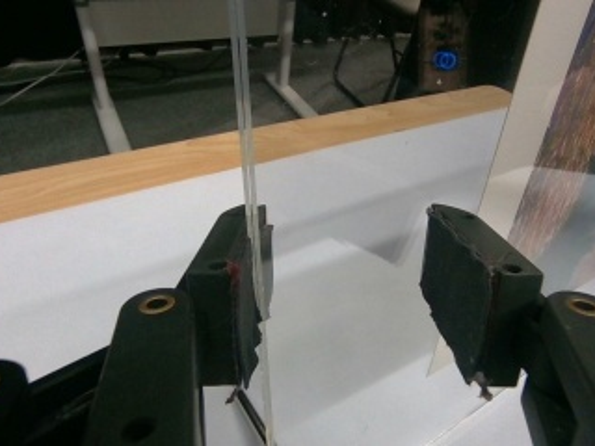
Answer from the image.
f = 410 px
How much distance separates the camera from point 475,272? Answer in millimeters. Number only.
78
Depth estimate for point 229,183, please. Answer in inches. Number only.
13.1
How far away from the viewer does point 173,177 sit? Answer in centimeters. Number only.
36.2
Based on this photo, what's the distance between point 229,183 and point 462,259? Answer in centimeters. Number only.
26.9
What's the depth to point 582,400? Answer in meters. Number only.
0.052
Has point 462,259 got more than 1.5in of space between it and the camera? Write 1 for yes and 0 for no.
1
